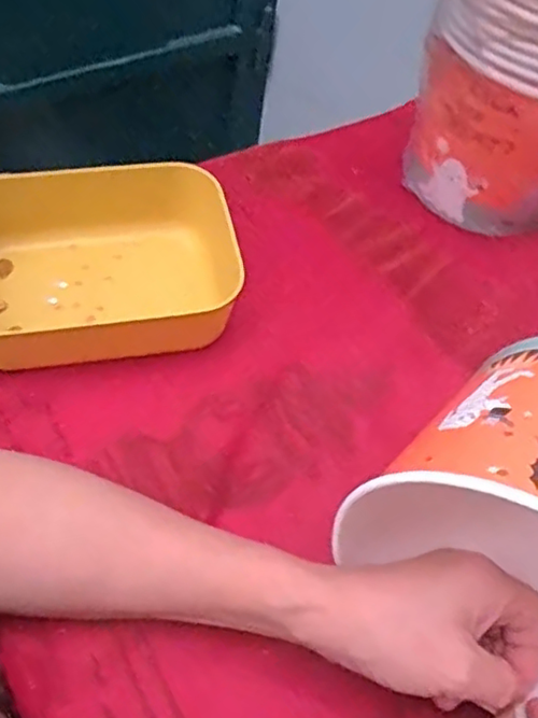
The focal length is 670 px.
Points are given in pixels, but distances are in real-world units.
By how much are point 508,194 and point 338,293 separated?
0.501ft

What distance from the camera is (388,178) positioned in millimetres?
602

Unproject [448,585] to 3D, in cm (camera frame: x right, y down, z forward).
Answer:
(8.2, 10.5, 31.8)

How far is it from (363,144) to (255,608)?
17.68 inches

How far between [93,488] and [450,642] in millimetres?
186

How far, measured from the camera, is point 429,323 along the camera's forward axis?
1.664ft

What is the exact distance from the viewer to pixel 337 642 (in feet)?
1.018

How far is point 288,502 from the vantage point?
1.365 ft

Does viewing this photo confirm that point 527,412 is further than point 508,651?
No

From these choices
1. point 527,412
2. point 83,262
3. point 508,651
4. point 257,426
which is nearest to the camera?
point 527,412

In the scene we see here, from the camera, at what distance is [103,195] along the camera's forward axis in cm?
49.6

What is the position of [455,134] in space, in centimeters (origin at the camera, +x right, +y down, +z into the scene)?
(13.7, -16.7, 52.7)

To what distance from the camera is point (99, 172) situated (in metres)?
0.484

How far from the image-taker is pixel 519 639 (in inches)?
13.54

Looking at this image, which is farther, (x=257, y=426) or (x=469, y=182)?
(x=469, y=182)

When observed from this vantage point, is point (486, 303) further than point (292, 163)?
No

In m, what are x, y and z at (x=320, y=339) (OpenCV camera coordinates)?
(0.035, -0.013, 0.485)

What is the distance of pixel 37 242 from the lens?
500 mm

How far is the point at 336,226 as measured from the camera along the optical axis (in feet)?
1.799

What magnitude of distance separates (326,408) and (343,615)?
169 mm

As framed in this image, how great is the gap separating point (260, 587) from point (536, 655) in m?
0.142

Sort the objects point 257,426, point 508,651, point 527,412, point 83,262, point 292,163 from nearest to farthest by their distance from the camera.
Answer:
point 527,412 → point 508,651 → point 257,426 → point 83,262 → point 292,163

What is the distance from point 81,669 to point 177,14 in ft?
4.534
